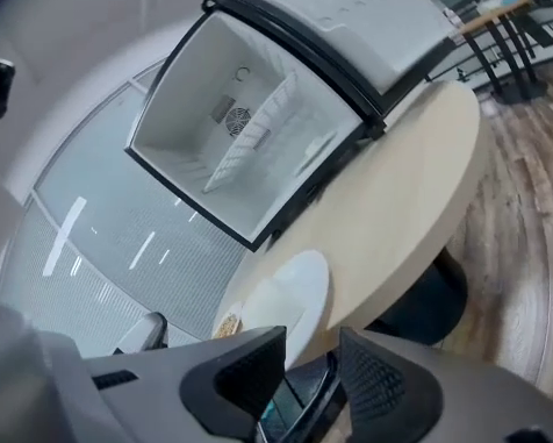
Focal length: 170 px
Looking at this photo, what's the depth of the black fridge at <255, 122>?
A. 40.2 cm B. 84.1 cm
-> A. 40.2 cm
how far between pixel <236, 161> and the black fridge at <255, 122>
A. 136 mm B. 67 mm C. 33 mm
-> A. 136 mm
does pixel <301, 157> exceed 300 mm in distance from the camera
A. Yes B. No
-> A. Yes
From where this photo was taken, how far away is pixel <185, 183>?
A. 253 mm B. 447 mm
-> B. 447 mm
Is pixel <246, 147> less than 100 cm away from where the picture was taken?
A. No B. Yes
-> B. Yes
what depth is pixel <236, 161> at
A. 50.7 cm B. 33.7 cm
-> A. 50.7 cm
